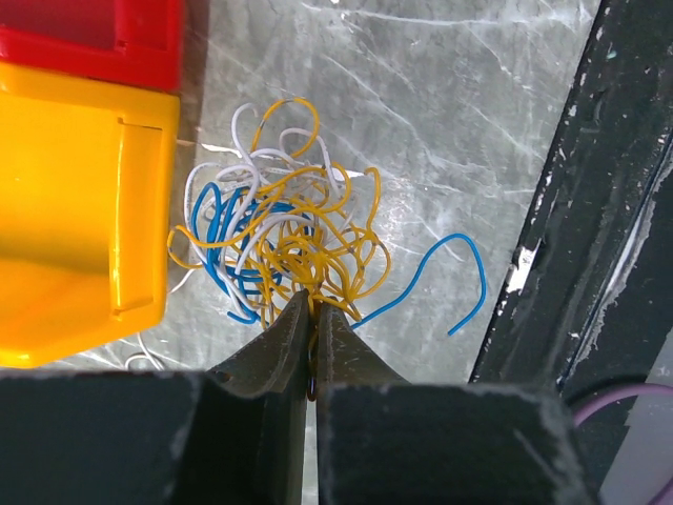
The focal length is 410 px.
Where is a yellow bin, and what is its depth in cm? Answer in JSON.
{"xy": [87, 146], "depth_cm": 21.9}
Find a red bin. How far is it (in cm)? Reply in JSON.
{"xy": [118, 41], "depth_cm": 16.3}
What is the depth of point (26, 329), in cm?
19.1
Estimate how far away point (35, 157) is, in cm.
22.0
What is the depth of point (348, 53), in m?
0.210
